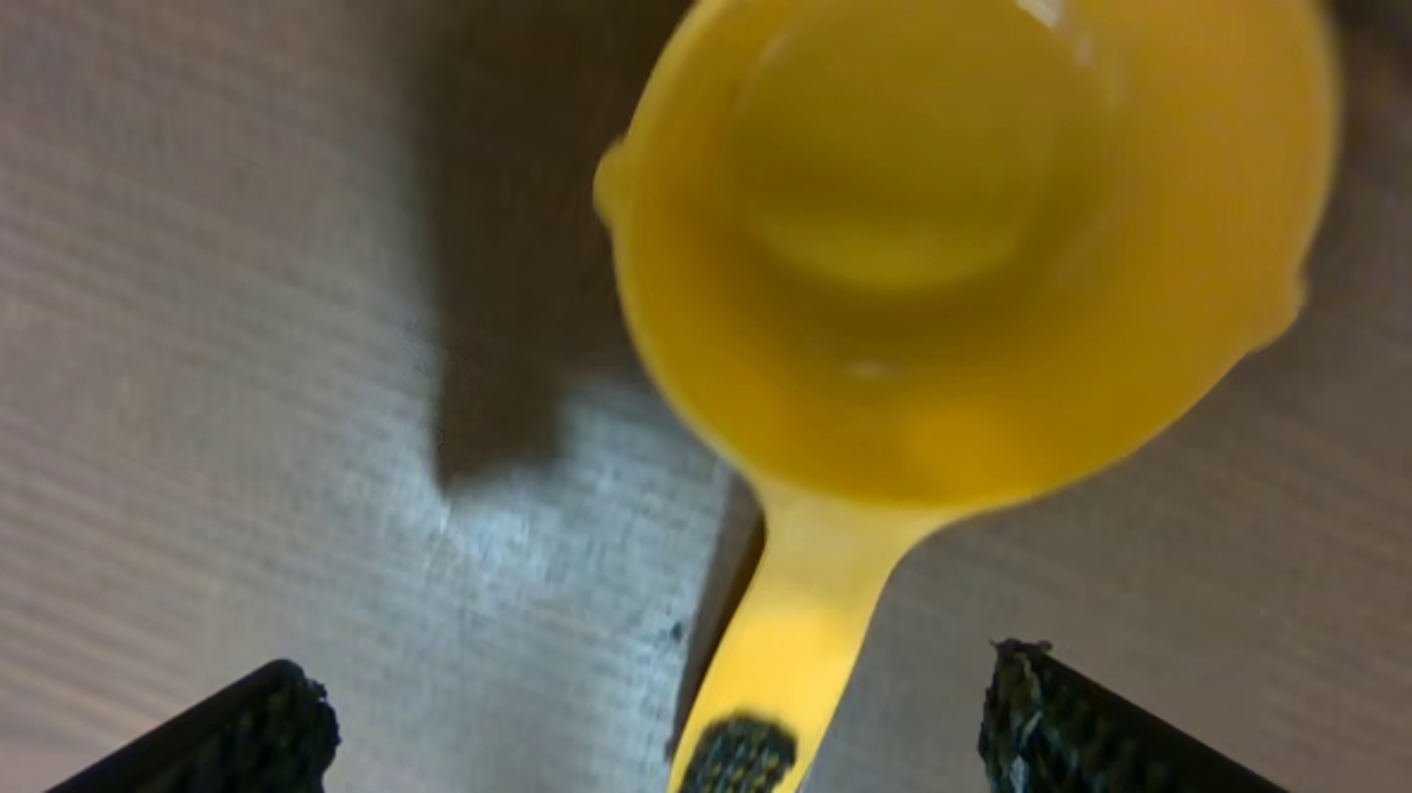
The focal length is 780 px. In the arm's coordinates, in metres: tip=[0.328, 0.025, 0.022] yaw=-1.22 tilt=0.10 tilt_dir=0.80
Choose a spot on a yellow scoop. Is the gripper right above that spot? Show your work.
Yellow scoop: at (960, 203)
Spot straight below the gripper: (658, 563)
Error right in the image: about 0.039 m
Error up in the image: about 0.058 m
Image right, in the arm's axes = (cos(yaw), sin(yaw)) = (cos(-1.22), sin(-1.22)) = (0.344, -0.939)
Image up, in the arm's axes = (-sin(yaw), cos(yaw)) = (0.939, 0.344)
Move = error right * image right + error up * image up = 0.039 * (0.344, -0.939) + 0.058 * (0.939, 0.344) = (0.068, -0.017) m
New position = tip + move = (0.328, 0.025) + (0.068, -0.017) = (0.396, 0.008) m
Distance to move = sqrt(0.068^2 + (-0.017)^2) = 0.070 m
Lined up (within 0.02 m)? 0.070 >= 0.02, so no
